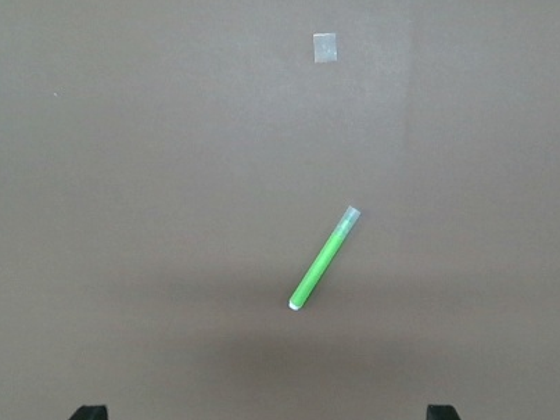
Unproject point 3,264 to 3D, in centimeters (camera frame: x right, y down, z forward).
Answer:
(-31.9, 6.3, 63.1)

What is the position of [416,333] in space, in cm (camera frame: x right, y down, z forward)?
(15.5, 14.0, 60.0)

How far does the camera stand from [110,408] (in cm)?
63.9

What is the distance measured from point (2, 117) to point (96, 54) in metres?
0.130

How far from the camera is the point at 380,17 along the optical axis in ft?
1.863

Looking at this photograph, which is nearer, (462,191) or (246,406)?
(462,191)

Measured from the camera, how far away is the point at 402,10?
22.25 inches

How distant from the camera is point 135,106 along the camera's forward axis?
1.966 ft

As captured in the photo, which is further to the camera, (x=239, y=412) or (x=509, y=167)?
(x=239, y=412)

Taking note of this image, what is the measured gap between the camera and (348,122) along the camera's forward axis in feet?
1.911

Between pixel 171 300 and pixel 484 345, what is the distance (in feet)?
1.179

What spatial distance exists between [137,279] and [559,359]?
1.598 feet

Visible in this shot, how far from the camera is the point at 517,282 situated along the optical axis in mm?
585

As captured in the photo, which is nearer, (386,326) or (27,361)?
(386,326)

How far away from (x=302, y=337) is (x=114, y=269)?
229 mm

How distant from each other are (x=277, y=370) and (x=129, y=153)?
0.979ft

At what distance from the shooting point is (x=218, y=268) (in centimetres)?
61.1

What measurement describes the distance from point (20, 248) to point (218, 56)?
317mm

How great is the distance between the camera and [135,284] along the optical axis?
62.1 cm

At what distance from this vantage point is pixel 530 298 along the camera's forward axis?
0.586m

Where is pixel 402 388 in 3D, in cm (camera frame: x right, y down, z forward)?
(14.1, 20.5, 60.8)
